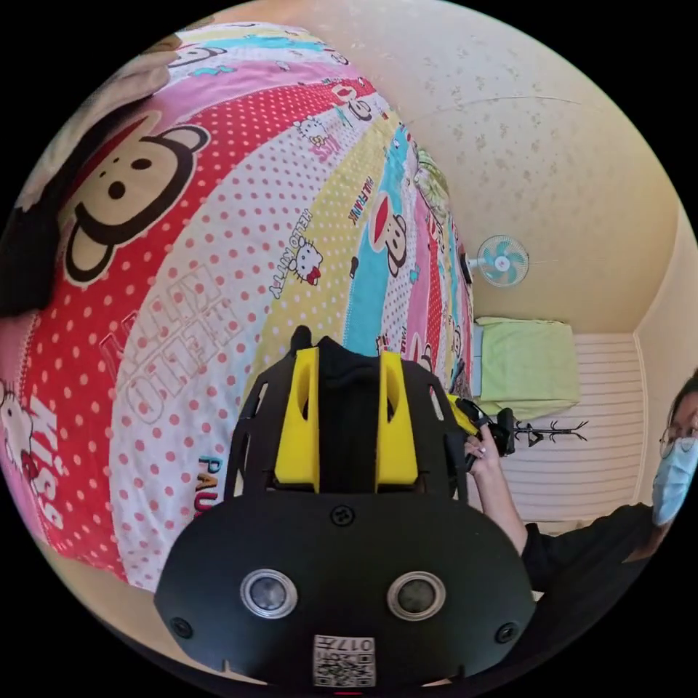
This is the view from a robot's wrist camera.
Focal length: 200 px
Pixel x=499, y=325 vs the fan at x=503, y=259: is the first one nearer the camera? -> no
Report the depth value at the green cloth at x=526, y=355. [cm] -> 155.6 centimetres
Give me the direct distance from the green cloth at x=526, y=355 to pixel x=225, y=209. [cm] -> 229.2 centimetres
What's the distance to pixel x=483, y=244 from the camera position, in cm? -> 103.1 centimetres
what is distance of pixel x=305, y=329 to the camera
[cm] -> 22.1 centimetres
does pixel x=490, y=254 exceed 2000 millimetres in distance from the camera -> no
